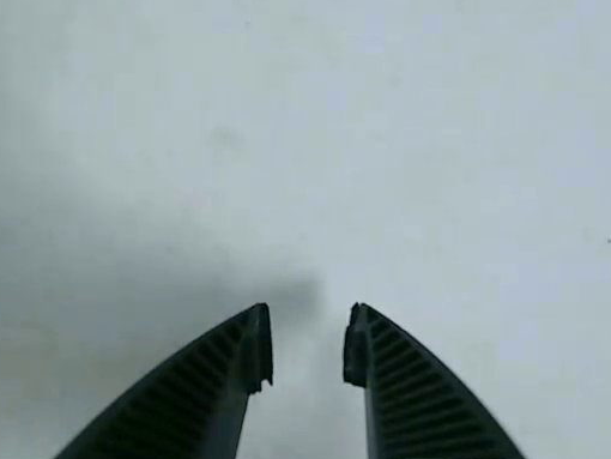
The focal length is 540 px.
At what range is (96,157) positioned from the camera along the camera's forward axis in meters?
0.127

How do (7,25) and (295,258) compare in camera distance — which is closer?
(7,25)

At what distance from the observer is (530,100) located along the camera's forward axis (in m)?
0.137

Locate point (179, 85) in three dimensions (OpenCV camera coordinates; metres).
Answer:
(-0.029, -0.033, 0.125)

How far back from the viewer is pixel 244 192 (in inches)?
5.30

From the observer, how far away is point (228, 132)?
0.130 meters

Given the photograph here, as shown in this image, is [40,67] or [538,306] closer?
[40,67]

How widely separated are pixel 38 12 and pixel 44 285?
0.210 ft

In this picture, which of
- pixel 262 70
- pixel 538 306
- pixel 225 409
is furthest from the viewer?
pixel 538 306

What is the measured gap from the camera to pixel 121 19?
0.119m

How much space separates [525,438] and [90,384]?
0.427 feet

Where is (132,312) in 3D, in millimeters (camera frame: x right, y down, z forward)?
(-45, 22, 140)

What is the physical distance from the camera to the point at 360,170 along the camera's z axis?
5.40 inches

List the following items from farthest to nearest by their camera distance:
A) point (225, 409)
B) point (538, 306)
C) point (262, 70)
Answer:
point (538, 306), point (262, 70), point (225, 409)

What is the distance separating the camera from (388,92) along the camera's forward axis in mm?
132

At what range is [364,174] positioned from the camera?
13.8cm

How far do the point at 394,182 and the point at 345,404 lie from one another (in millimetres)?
66

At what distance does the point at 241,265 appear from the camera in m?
0.140

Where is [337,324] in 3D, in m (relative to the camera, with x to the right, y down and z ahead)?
(0.009, 0.026, 0.150)

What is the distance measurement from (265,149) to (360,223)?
1.24 inches

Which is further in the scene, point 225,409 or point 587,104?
point 587,104
